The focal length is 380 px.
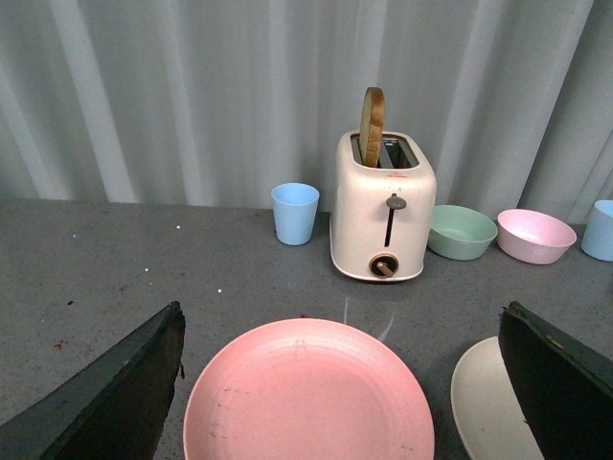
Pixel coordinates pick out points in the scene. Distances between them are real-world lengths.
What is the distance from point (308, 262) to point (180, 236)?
22.9cm

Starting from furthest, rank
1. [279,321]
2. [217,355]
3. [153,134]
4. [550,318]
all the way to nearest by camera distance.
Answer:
[153,134]
[550,318]
[279,321]
[217,355]

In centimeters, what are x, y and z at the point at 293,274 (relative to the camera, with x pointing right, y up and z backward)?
(-1.9, -5.9, -57.7)

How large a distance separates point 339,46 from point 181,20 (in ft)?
0.802

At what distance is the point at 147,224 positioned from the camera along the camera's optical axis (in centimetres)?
68.2

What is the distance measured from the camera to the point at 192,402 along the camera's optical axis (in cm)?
36.5

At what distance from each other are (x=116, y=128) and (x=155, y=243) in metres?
0.220

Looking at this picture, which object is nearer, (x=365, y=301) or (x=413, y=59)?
(x=365, y=301)

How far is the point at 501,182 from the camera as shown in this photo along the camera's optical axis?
0.694 m

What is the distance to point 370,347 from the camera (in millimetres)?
436

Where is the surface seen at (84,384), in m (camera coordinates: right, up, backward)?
(-0.039, -0.027, -0.067)

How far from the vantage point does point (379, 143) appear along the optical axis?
0.531 metres

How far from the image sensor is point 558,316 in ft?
1.703

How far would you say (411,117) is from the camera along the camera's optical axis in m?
0.677

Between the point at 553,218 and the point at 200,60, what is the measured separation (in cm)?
66.2

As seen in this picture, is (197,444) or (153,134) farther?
(153,134)

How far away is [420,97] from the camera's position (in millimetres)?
659
